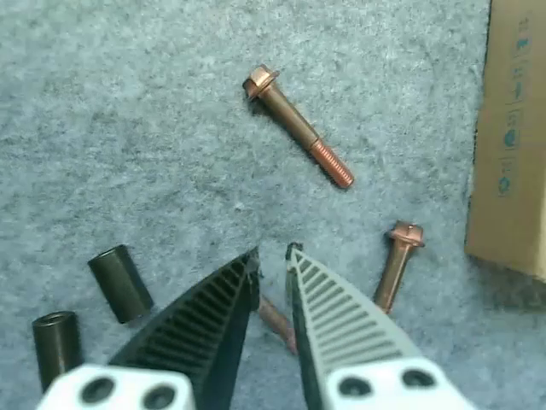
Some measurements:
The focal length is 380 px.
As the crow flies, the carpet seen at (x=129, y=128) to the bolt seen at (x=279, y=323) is twelve centimetres.
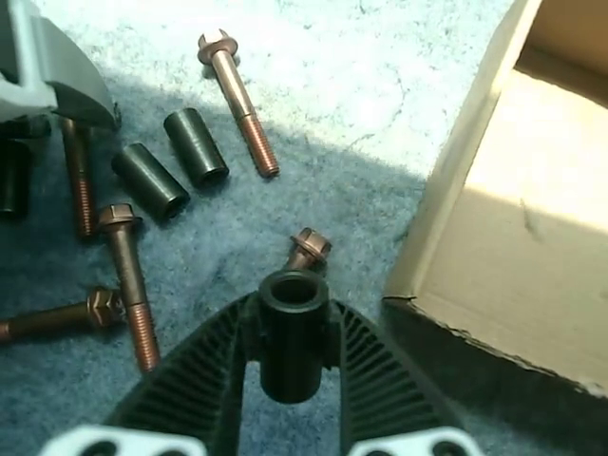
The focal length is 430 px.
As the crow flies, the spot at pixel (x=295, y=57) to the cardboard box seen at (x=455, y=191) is eleven centimetres.
